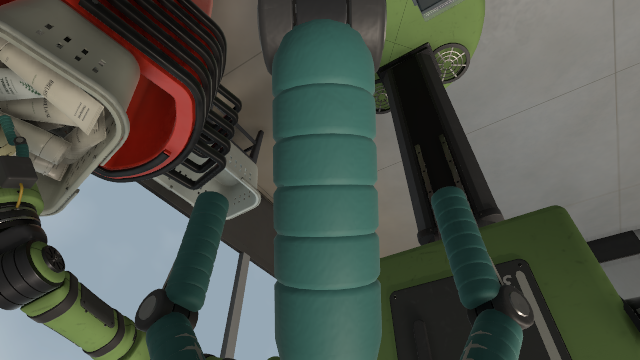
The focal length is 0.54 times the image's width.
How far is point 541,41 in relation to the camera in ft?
4.244

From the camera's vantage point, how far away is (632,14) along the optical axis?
122.3 cm

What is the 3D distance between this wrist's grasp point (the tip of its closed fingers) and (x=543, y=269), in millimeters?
335

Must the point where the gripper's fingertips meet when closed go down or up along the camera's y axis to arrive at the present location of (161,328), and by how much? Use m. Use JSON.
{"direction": "down", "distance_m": 0.059}

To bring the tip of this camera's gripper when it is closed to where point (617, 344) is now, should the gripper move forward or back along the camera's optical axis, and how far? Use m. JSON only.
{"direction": "forward", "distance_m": 0.163}

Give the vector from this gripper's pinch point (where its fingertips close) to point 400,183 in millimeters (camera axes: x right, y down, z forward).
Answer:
(416, 31, 1708)

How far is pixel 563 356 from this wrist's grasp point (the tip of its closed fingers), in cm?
32.0

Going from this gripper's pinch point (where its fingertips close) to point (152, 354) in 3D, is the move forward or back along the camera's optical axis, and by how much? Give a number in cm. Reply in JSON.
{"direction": "back", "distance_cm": 2.7}

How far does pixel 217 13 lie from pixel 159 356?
4.354ft

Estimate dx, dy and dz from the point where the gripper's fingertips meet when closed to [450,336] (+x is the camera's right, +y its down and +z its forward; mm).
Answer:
(132, 175, 234)

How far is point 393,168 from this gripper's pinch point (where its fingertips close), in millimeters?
1671

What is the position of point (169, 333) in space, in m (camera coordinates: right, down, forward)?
(-0.046, 0.047, 0.107)

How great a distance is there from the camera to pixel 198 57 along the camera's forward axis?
2.540ft

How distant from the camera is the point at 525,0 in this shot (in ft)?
3.912

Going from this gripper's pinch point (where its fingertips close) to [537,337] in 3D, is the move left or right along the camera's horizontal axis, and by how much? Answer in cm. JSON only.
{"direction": "right", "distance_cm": 19.8}

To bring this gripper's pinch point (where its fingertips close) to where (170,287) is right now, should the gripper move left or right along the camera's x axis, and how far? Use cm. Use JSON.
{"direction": "left", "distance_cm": 5.3}

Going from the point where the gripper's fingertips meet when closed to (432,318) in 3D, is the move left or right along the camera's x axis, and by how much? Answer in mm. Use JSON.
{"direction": "right", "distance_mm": 120}

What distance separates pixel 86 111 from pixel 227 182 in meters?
0.938

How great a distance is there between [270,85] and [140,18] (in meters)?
0.787

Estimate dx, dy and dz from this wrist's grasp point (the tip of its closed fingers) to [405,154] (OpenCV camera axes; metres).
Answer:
(0.200, -0.048, 0.709)
